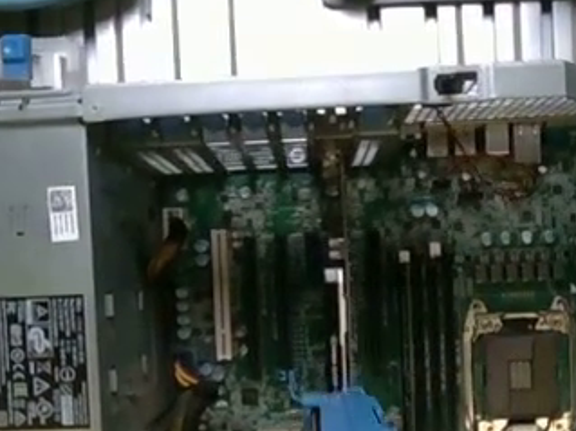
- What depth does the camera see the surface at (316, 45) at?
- ~509 mm.
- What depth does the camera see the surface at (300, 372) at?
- ~473 mm.
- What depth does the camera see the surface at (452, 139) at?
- ~469 mm.
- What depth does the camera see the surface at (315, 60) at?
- ~508 mm.
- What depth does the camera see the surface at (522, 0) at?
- ~508 mm.
